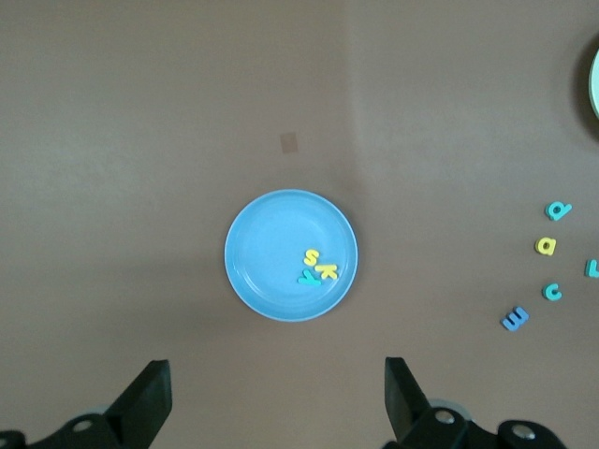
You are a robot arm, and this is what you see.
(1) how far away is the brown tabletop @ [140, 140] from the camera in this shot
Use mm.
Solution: 550
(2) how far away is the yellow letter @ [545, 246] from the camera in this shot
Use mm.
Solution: 545
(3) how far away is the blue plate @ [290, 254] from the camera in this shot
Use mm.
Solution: 554
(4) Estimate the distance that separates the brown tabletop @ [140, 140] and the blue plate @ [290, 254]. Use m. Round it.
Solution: 0.29
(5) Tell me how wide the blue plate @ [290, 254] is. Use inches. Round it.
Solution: 8
